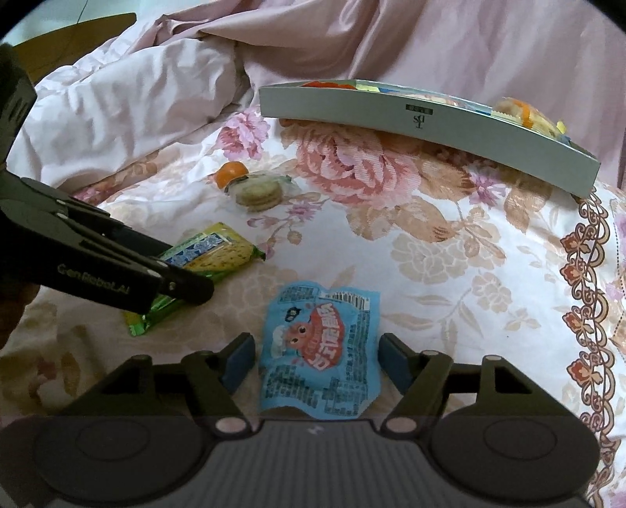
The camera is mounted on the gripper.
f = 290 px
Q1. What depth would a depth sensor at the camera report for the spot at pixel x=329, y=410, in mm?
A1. Approximately 105 mm.

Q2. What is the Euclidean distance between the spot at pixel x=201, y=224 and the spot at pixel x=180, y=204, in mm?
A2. Approximately 50 mm.

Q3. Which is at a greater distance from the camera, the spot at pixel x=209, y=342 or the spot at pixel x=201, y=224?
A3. The spot at pixel x=201, y=224.

